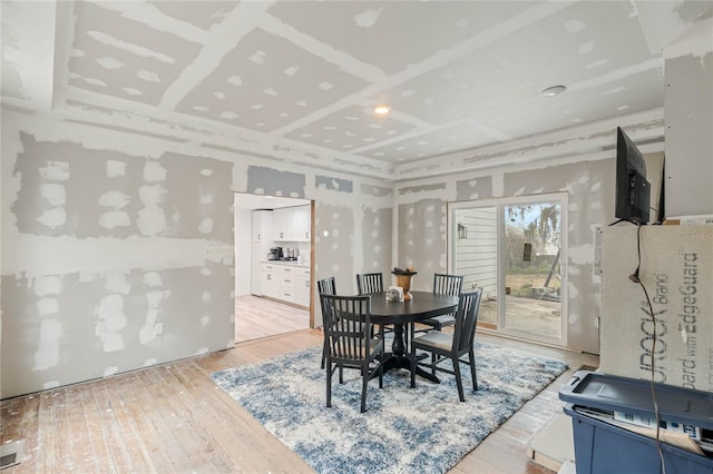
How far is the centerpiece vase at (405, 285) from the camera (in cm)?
373.2
